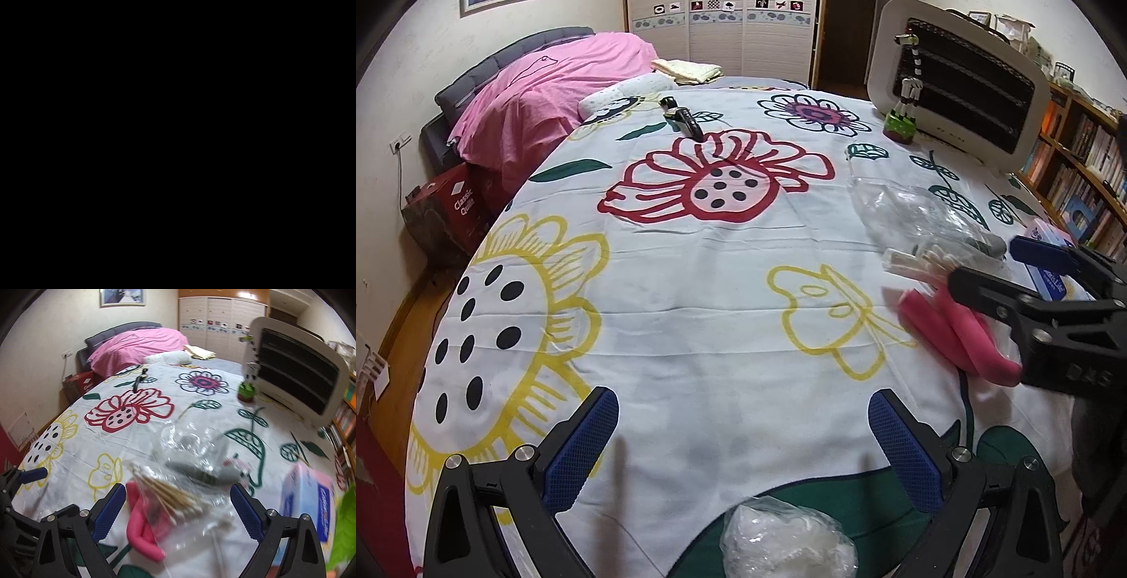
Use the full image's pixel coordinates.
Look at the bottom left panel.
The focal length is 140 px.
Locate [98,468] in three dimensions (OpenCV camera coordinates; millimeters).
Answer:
(-117, 34, 173)

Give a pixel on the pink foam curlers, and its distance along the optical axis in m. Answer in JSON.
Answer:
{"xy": [142, 522], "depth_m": 0.109}

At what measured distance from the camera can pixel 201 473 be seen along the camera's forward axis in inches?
5.60

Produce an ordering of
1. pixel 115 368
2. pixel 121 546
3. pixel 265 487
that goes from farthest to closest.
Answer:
pixel 115 368 > pixel 265 487 > pixel 121 546

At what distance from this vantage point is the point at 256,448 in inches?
7.64

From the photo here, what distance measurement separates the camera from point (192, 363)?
165.7cm

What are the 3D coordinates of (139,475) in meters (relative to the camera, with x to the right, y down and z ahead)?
(-0.039, 0.030, 0.132)

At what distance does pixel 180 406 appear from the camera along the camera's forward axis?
0.262 meters

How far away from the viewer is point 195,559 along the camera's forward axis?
10.3 cm

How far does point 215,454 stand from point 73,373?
7.522 ft

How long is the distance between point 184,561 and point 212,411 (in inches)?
9.54

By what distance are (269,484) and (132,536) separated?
17.7cm

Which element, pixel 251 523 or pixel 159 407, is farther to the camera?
pixel 159 407

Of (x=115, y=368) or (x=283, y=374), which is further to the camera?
(x=115, y=368)

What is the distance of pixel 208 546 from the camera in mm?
112

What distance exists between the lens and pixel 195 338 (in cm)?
281.0

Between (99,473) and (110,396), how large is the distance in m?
0.228

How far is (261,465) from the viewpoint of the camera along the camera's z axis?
17.4 cm
